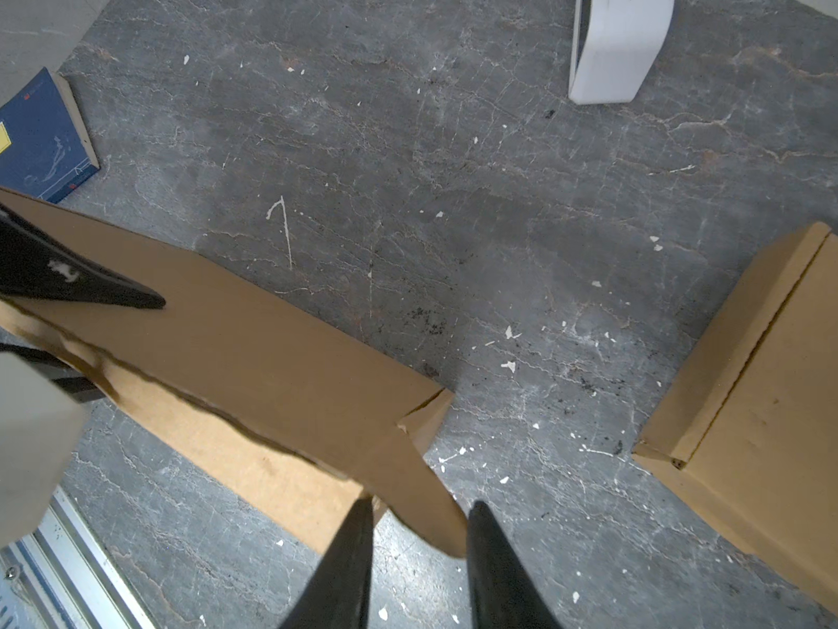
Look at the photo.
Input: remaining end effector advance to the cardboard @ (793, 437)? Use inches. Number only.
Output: 3.2
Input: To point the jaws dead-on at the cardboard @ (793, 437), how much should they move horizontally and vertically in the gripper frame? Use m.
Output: right: 0.209; down: 0.057
